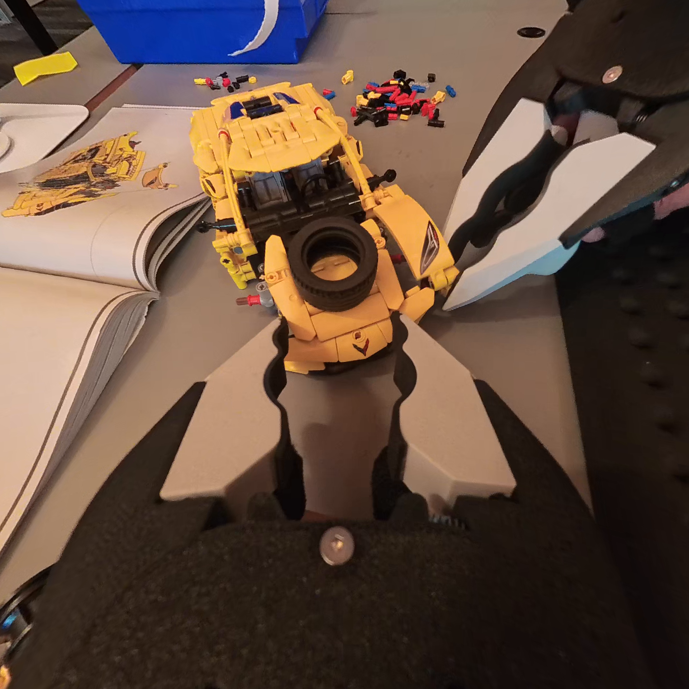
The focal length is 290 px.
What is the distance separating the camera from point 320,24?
1.427 feet

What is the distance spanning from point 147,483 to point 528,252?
0.17 m

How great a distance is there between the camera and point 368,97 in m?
0.31

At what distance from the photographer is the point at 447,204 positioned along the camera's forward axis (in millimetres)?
239

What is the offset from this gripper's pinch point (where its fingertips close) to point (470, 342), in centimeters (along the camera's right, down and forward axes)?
(7.8, 1.3, 2.8)

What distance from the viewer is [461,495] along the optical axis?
0.204 ft

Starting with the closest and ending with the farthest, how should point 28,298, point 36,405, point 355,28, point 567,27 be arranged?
point 567,27, point 36,405, point 28,298, point 355,28

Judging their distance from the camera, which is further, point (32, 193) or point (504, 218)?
point (32, 193)

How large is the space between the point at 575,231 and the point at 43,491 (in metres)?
0.29

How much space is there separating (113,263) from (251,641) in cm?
23.2

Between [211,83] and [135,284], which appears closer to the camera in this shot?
[135,284]

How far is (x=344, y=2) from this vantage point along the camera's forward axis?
47.1cm

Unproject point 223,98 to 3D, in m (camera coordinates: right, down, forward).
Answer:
(-0.093, -0.190, 0.223)

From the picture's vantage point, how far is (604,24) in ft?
0.39

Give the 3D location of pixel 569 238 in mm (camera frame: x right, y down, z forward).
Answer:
(97, -46, 125)

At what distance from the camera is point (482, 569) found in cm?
4.7

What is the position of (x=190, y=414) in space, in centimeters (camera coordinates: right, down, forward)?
(-4.2, 1.9, 7.9)

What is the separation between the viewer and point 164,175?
0.898 feet

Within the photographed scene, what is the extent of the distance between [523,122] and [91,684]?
0.720 feet

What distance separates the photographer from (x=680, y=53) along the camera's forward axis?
101 millimetres

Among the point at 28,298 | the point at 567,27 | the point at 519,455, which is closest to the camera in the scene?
the point at 519,455

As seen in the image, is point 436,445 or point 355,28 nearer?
point 436,445

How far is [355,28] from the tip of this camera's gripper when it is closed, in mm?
519

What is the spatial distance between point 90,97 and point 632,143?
1.825ft

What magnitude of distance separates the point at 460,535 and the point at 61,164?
0.43 m

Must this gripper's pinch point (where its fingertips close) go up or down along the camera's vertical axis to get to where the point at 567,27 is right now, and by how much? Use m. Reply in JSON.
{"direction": "up", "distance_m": 0.126}

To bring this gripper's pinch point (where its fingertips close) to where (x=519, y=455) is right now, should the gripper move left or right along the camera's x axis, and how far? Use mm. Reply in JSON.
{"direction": "right", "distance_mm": 42}
